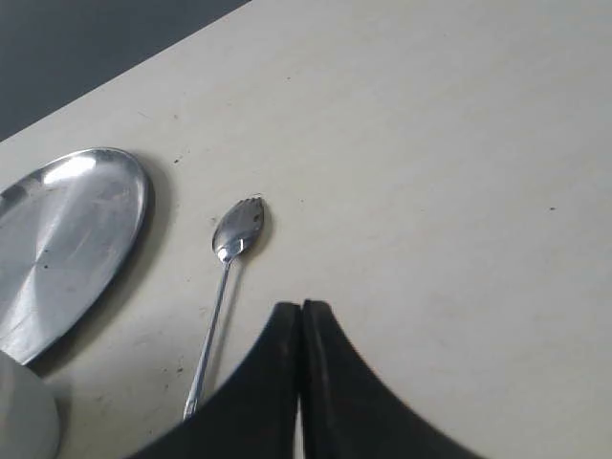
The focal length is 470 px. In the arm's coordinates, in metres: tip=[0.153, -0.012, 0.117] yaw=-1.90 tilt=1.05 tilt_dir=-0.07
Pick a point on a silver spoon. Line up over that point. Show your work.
Silver spoon: pixel (239, 229)
Going straight down, the gripper lands at: (415, 437)
Offset right in the picture ≈ -0.109 m
Offset up in the picture ≈ 0.145 m
Picture right, in the arm's axes = (cos(yaw), sin(yaw)) = (cos(-1.90), sin(-1.90)) = (-0.323, -0.946)
Picture up, in the arm's axes = (-sin(yaw), cos(yaw)) = (0.946, -0.323)
Move = offset right × picture right + offset up × picture up = -0.109 × (-0.323, -0.946) + 0.145 × (0.946, -0.323) = (0.172, 0.056) m
Goal = tip + move = (0.153, -0.012) + (0.172, 0.056) = (0.325, 0.044) m
Distance to move = √(0.172² + 0.056²) = 0.181 m
Already lined up (within 0.02 m)? 0.181 ≥ 0.02, so no
